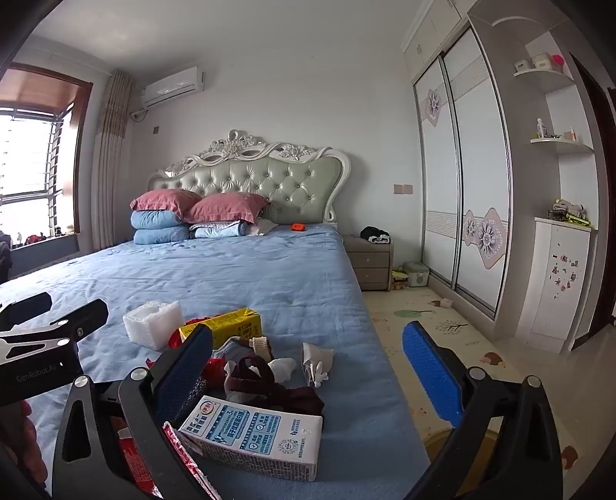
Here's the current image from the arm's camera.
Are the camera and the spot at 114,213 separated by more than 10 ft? no
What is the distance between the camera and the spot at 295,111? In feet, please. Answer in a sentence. It's 6.4 ft away.
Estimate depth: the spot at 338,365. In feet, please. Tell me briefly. 1.0 ft or so.
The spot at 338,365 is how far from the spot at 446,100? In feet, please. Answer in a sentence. I get 6.6 ft.
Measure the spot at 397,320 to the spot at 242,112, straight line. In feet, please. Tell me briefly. Roughly 7.6 ft in a straight line.
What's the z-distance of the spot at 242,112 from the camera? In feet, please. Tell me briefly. About 6.5 ft.
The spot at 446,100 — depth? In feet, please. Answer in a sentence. That's 4.3 ft.
